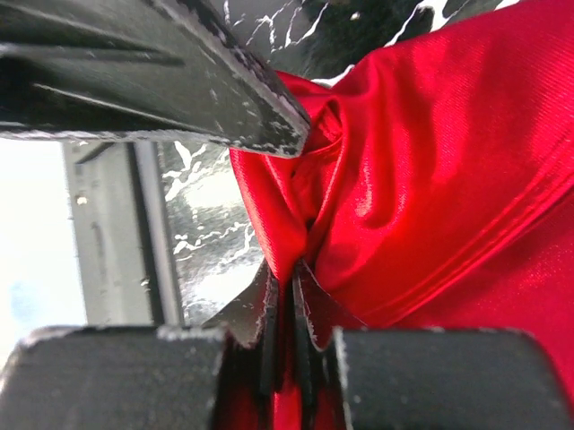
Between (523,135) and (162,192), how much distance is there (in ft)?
0.653

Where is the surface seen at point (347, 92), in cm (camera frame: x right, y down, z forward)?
(2.0, -4.4, 12.2)

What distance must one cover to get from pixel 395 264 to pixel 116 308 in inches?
9.64

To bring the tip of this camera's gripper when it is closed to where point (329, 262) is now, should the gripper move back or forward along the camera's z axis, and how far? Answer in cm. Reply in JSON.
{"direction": "back", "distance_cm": 2.4}

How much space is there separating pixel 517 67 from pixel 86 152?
296 millimetres

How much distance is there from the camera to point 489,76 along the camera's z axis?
98 millimetres

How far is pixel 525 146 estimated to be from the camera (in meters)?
0.094

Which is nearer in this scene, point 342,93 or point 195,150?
point 342,93

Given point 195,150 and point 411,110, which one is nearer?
point 411,110

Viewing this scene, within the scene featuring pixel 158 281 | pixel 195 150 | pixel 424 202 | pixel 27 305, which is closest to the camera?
pixel 424 202

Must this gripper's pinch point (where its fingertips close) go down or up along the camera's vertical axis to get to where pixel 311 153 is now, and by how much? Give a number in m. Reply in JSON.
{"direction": "up", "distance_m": 0.042}

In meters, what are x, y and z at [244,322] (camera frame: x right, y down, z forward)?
(-0.010, 0.024, 0.079)

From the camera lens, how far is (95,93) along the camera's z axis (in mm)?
82

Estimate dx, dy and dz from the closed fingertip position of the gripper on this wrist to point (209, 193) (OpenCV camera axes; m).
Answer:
(-0.044, -0.033, 0.048)

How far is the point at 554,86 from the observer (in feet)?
0.296

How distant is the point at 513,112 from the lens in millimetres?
95

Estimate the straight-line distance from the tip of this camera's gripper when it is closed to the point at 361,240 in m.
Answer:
0.041

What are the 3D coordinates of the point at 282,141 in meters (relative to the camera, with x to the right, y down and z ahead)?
(-0.002, -0.019, 0.086)

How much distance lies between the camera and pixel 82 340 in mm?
34

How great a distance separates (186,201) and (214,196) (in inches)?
1.05

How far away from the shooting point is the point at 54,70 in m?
0.077

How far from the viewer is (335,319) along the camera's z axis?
82 mm

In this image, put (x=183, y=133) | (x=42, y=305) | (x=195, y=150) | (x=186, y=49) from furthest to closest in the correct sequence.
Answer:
1. (x=42, y=305)
2. (x=195, y=150)
3. (x=183, y=133)
4. (x=186, y=49)

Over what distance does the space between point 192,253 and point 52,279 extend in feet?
0.866

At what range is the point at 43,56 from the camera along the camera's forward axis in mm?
72

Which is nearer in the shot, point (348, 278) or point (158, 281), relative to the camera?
point (348, 278)

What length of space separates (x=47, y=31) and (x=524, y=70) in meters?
0.113
